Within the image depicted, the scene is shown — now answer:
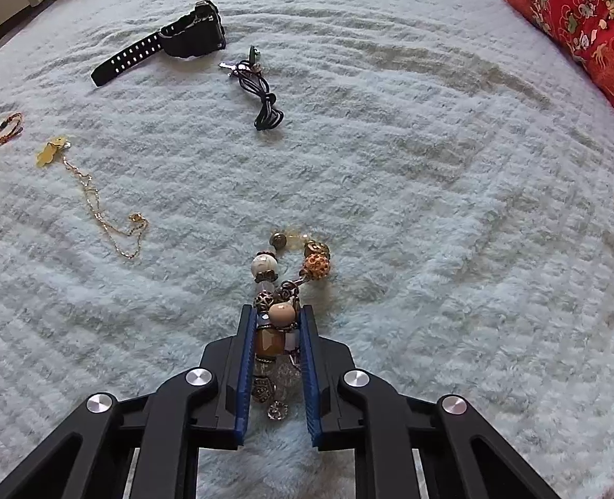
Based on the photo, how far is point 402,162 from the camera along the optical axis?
6.88 inches

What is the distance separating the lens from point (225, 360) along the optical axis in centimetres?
8.6

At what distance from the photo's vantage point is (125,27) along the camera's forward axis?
0.979 ft

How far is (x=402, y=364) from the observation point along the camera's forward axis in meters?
0.12

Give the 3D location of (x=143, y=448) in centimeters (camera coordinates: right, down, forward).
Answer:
(-3.2, 4.1, 4.9)

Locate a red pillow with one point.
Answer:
[611, 44]

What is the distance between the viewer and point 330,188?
16.6 centimetres

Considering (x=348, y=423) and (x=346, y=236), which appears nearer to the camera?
(x=348, y=423)

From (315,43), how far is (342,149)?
0.473ft

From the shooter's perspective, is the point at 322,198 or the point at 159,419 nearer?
the point at 159,419

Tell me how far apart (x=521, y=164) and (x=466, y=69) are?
0.11m

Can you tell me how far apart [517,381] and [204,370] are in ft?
0.44

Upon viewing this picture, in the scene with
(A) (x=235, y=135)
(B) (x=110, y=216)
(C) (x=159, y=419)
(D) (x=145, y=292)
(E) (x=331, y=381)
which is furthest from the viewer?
(A) (x=235, y=135)

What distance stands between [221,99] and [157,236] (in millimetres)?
114

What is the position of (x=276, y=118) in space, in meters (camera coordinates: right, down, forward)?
(-0.018, -0.081, 0.185)

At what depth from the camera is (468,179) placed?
169mm

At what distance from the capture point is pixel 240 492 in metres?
0.10

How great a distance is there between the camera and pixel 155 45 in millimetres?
245
